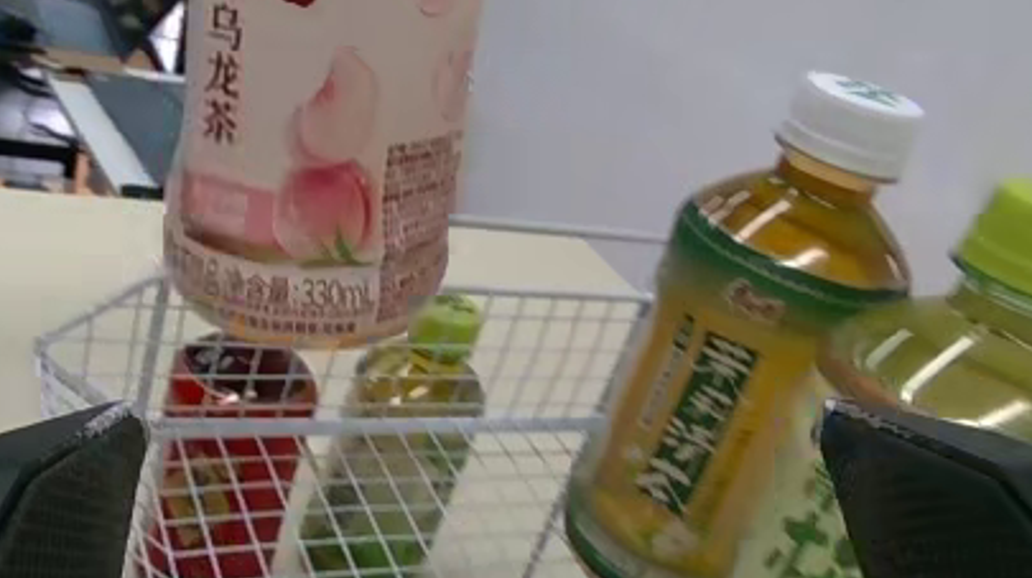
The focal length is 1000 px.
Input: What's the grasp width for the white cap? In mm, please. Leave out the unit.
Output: 31
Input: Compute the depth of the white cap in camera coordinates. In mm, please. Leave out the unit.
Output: 243
